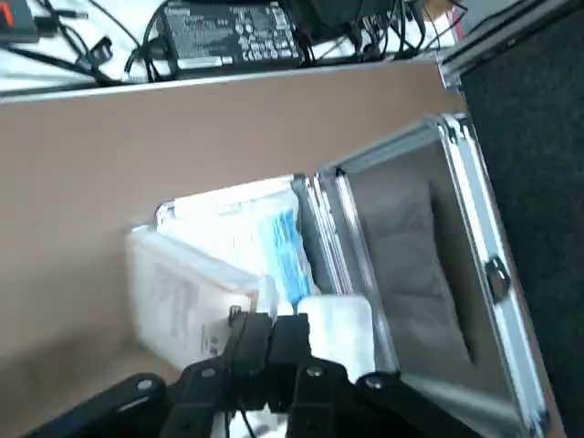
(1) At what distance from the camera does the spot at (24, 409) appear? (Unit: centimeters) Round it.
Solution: Roughly 34 cm
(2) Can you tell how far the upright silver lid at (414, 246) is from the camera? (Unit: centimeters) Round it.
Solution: Roughly 32 cm
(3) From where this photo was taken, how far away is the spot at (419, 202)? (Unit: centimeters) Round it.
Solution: Roughly 30 cm
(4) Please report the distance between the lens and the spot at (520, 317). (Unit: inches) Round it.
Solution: Roughly 10 in
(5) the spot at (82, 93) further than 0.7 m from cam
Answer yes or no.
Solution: No
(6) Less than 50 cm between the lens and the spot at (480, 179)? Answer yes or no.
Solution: Yes
